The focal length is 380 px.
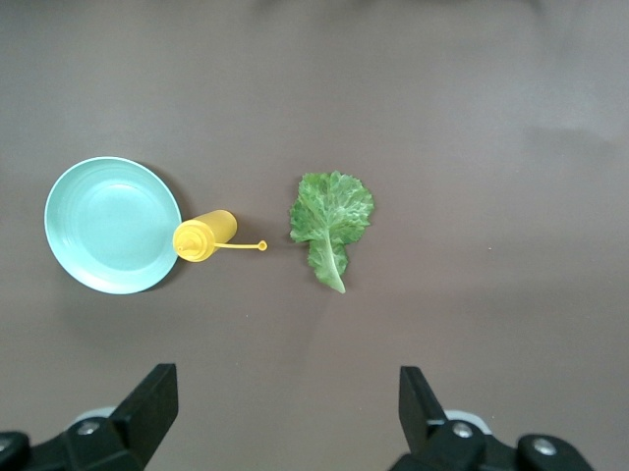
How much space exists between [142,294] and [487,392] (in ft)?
1.86

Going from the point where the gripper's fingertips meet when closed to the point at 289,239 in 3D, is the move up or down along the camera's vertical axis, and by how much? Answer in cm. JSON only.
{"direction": "up", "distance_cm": 5.6}

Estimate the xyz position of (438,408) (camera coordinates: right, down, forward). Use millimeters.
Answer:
(38, 53, 117)

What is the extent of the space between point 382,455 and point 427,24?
2.178ft

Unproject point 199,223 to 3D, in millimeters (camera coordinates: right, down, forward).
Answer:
(-132, -16, 426)

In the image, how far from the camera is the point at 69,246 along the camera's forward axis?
55.5 centimetres

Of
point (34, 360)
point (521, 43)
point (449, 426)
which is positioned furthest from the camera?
point (34, 360)

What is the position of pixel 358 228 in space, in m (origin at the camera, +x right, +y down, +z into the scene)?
(0.060, -0.013, 0.553)

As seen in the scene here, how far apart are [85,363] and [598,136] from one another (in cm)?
84.7

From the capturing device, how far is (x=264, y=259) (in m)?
0.57

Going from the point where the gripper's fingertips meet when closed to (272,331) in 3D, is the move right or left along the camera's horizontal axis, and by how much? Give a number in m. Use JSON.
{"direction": "left", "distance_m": 0.058}

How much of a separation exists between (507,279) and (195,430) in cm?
55.3

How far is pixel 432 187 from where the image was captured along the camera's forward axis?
1.804 feet

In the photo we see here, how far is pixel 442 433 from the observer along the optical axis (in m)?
0.10

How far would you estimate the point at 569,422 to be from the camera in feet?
2.01

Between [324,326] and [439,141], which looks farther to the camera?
[324,326]

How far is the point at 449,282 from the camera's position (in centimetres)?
57.3

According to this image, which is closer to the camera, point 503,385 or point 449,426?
point 449,426

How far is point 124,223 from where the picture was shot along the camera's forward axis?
55.9 centimetres

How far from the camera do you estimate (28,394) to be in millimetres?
612

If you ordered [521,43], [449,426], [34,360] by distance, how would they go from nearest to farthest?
1. [449,426]
2. [521,43]
3. [34,360]

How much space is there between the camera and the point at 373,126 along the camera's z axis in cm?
53.6

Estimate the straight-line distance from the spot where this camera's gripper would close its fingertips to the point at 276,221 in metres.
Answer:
0.41

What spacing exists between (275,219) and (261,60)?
222 millimetres

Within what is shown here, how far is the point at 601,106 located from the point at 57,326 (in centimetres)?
87.2

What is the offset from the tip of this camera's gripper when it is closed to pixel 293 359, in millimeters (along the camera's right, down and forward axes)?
(-26, 133, 433)

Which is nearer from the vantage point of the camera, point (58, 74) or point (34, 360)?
point (58, 74)
